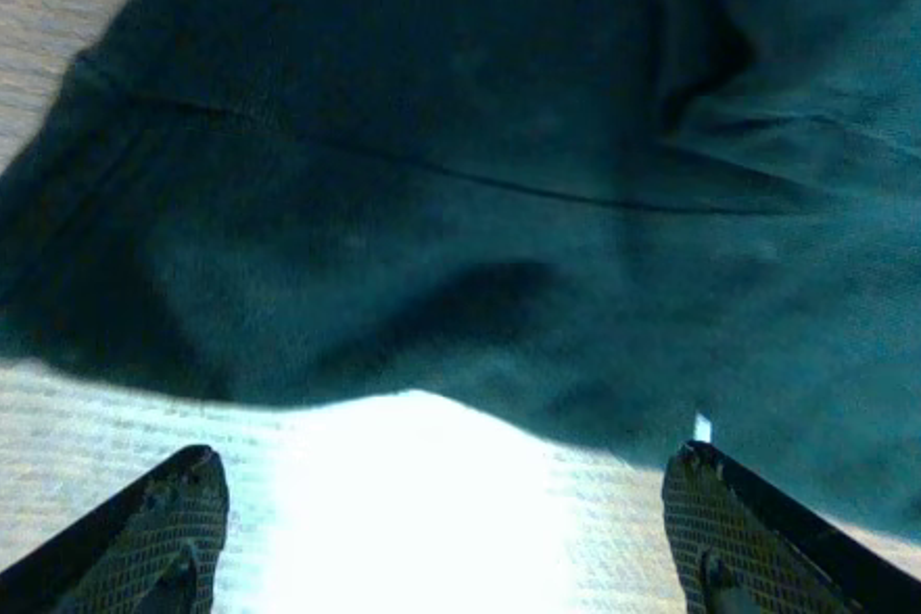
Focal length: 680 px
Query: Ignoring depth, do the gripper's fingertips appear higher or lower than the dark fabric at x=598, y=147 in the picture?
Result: Lower.
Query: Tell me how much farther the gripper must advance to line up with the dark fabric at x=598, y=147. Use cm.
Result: 4.2 centimeters.
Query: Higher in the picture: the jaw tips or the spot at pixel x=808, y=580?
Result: The jaw tips.
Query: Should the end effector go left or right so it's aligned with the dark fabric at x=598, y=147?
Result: Right.
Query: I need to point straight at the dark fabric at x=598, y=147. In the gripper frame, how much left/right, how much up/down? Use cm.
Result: Right: 2.7 centimeters, then up: 3.5 centimeters.
